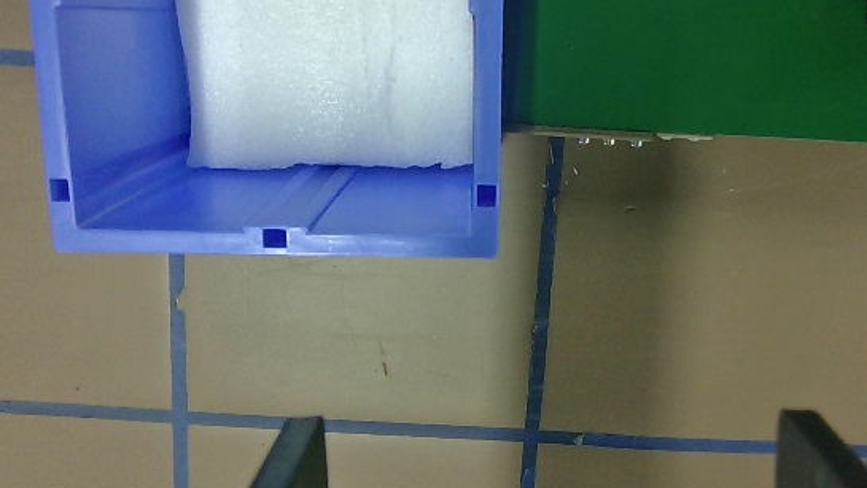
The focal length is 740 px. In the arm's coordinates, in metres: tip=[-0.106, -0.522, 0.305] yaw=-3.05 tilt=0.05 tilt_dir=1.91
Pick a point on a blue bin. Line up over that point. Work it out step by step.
Blue bin: at (124, 191)
Spot straight below the gripper: (504, 175)
Error right in the picture ≈ -0.193 m
Error up in the picture ≈ 0.014 m (measured in the arm's xy plane; from this camera angle, the point appears below the landing spot)
Picture right, in the arm's axes = (cos(yaw), sin(yaw)) = (cos(-3.05), sin(-3.05)) = (-0.996, -0.091)
Picture up, in the arm's axes = (-sin(yaw), cos(yaw)) = (0.091, -0.996)
Move = error right × picture right + error up × picture up = -0.193 × (-0.996, -0.091) + 0.014 × (0.091, -0.996) = (0.194, 0.004) m
Target = tip + move = (-0.106, -0.522) + (0.194, 0.004) = (0.088, -0.518) m
Length of the move = √(0.194² + 0.004²) = 0.194 m
Lined up already (within 0.02 m)? 0.194 ≥ 0.02, so no
